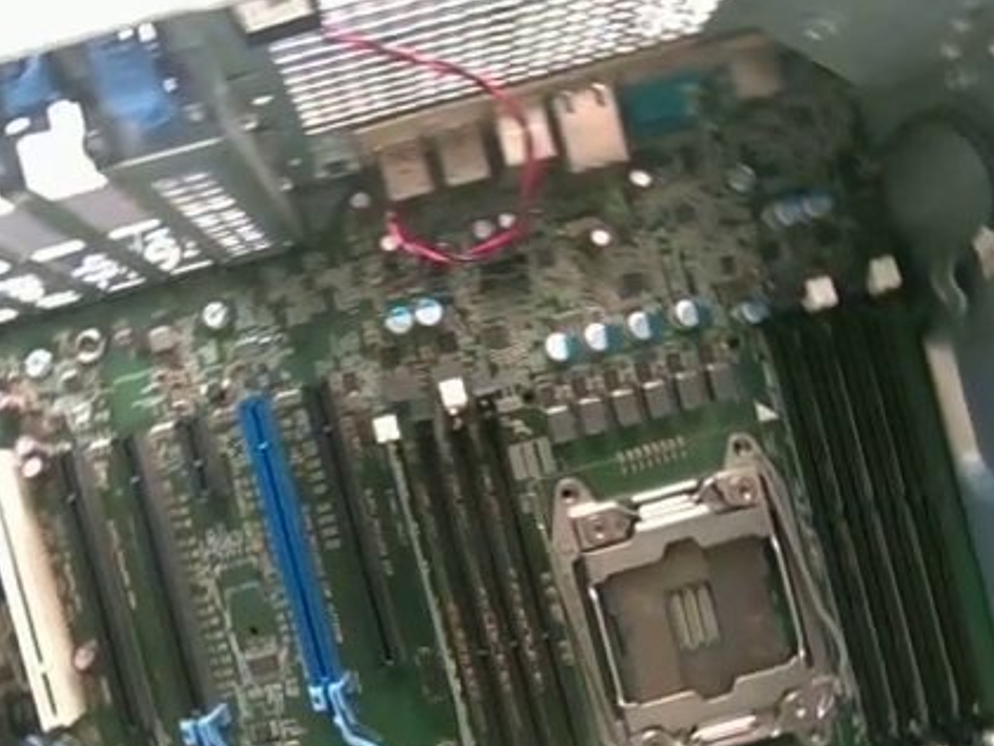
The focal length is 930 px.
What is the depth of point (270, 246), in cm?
28.3
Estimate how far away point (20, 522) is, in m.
0.285
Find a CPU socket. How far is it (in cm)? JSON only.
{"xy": [688, 591], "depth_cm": 29.4}
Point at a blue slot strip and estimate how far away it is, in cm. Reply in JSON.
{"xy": [275, 480], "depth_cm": 28.9}
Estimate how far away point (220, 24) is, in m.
0.181
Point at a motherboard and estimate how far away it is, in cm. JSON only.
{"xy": [331, 527], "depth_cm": 29.6}
